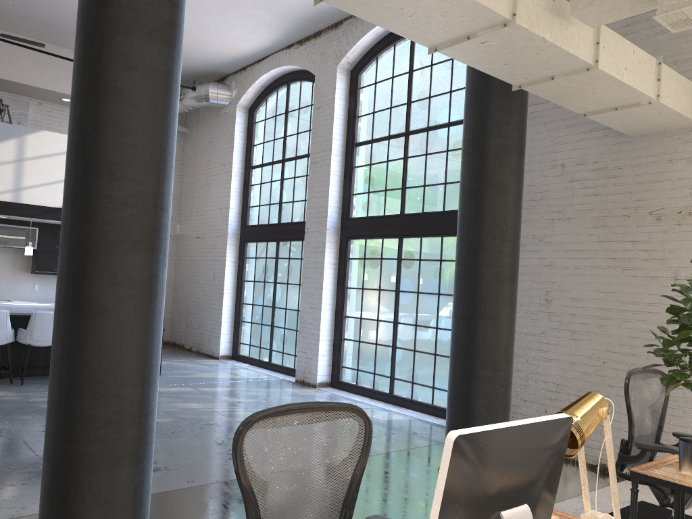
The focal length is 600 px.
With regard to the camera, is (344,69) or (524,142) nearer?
(524,142)

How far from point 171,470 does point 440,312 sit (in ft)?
12.7

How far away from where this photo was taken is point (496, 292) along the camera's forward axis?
4.82 m

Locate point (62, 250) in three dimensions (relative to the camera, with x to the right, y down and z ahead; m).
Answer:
(-1.39, -0.09, 2.94)

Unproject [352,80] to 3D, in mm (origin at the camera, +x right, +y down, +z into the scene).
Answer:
(96, -2813, 8967)

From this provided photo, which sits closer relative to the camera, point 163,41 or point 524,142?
point 163,41

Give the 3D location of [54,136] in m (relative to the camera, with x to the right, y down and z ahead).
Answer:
(-4.30, -1.95, 8.83)

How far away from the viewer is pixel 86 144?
289 cm

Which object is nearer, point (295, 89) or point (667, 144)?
point (667, 144)

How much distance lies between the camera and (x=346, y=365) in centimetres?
873

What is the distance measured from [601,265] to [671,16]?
2.93 metres

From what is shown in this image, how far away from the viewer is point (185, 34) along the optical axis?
9.75m

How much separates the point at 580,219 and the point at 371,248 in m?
3.36

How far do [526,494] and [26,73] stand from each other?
11.3 m

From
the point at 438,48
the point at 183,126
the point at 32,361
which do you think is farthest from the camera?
the point at 183,126

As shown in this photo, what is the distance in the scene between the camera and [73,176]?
2912 millimetres

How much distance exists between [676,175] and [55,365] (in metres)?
4.88

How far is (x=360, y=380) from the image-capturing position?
27.8ft

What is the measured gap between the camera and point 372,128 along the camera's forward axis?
861 cm

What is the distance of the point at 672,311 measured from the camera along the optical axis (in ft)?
9.45

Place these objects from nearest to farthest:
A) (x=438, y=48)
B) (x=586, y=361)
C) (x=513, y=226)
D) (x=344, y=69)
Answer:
(x=438, y=48) < (x=513, y=226) < (x=586, y=361) < (x=344, y=69)

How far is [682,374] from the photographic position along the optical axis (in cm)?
271

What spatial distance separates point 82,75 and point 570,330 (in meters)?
4.67
